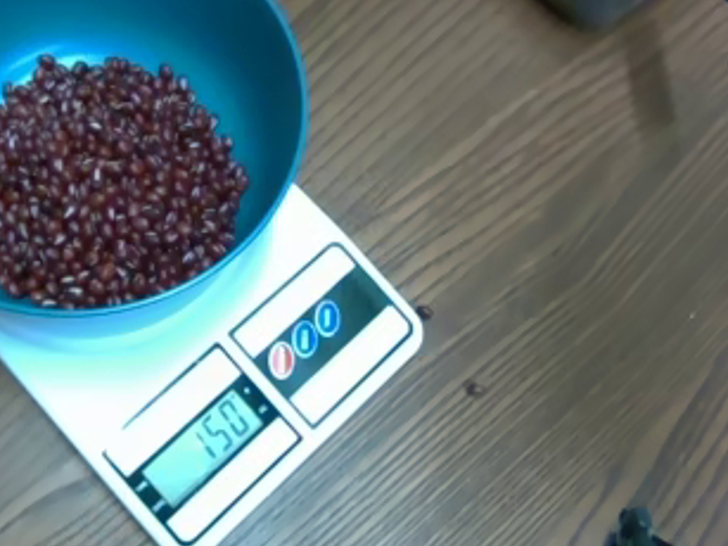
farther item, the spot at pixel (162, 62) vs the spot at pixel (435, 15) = the spot at pixel (435, 15)
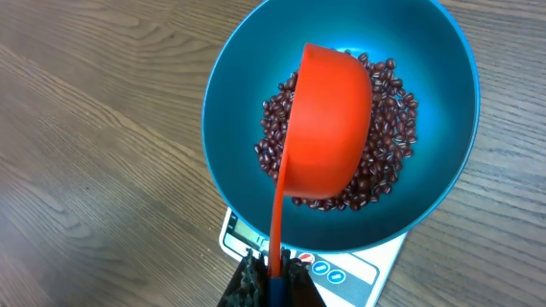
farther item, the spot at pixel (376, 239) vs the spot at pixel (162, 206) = the spot at pixel (162, 206)
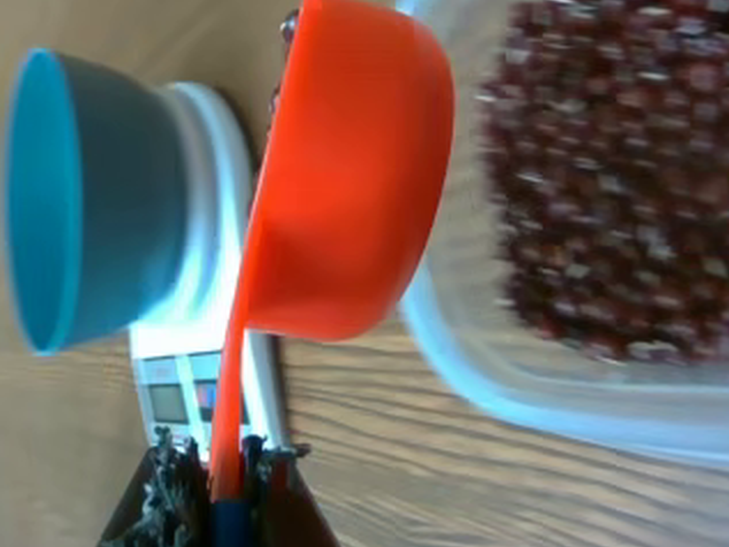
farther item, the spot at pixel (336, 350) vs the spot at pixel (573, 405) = the spot at pixel (336, 350)
